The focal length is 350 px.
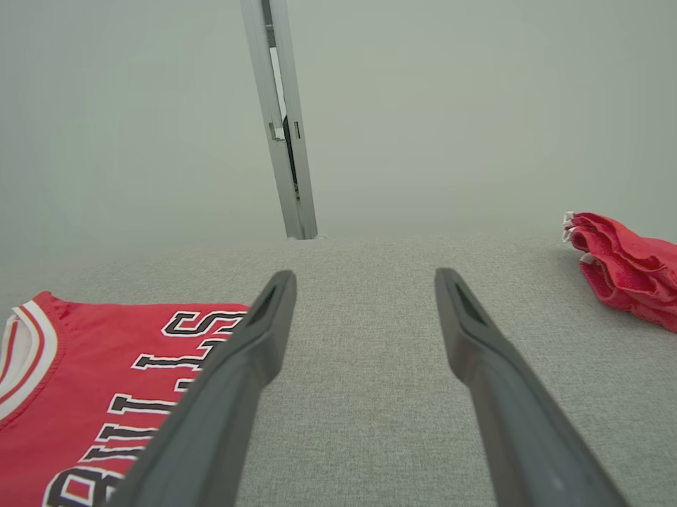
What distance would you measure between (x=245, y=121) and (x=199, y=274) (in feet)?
1.421

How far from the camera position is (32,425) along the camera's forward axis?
220 millimetres

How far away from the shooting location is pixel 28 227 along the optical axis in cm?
92.1

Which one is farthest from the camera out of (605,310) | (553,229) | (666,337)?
(553,229)

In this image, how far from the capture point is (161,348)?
0.264 metres

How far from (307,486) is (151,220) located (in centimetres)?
83.6

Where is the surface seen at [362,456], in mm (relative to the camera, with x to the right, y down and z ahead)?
(15, 126, 214)

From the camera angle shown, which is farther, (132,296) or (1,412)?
(132,296)

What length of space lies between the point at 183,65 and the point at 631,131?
91.9cm

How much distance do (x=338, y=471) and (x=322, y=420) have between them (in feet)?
0.118

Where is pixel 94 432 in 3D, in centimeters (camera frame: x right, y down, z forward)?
(-15.3, 11.3, 21.8)

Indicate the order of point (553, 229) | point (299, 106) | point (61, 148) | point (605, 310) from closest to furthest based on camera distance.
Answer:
point (605, 310), point (553, 229), point (299, 106), point (61, 148)

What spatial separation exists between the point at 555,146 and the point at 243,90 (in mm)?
653

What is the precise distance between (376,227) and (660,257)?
582mm

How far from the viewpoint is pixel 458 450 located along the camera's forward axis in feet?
0.691

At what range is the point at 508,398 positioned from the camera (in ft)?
0.217

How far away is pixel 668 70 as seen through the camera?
60.8 cm

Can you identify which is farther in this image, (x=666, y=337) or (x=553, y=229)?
(x=553, y=229)

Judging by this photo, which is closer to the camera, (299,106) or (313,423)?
(313,423)

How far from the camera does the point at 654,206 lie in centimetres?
72.7

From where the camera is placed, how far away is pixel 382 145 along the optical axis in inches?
28.79

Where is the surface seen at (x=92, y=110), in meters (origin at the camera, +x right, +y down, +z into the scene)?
(-0.540, -0.313, 0.761)

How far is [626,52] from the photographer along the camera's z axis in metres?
0.605
